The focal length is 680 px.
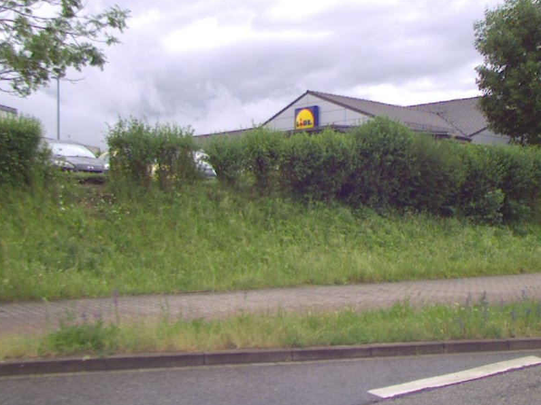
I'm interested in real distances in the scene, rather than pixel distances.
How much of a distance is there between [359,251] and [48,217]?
7792mm

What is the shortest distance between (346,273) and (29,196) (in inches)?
280

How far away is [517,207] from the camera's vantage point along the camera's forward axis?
2475cm

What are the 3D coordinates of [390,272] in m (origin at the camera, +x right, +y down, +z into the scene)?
(2.93, 1.65, 16.20)

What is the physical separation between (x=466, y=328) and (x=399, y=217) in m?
12.9

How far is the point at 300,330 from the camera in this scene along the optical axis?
807 centimetres

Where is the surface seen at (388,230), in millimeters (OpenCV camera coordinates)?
(3571, 799, 20138)

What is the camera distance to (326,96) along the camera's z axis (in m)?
41.3

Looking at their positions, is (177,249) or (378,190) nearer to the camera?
(177,249)

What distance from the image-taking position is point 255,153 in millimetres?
18524

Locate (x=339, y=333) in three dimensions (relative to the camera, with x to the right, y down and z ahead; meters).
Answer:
(0.83, 1.52, 8.02)

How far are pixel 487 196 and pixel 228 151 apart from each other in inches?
429

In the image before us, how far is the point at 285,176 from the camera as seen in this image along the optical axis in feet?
65.1

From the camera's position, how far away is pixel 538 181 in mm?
25768

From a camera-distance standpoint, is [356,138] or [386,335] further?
[356,138]

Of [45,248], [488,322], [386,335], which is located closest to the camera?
[386,335]

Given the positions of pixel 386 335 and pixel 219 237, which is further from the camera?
pixel 219 237

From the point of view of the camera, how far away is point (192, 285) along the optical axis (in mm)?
13242

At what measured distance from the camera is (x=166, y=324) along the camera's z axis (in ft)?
25.2

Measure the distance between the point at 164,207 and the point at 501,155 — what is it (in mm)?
13603

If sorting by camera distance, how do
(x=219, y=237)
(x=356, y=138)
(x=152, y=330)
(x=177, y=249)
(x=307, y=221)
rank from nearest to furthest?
(x=152, y=330) < (x=177, y=249) < (x=219, y=237) < (x=307, y=221) < (x=356, y=138)

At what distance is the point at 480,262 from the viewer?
1855cm

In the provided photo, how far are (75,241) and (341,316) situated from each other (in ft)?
24.2
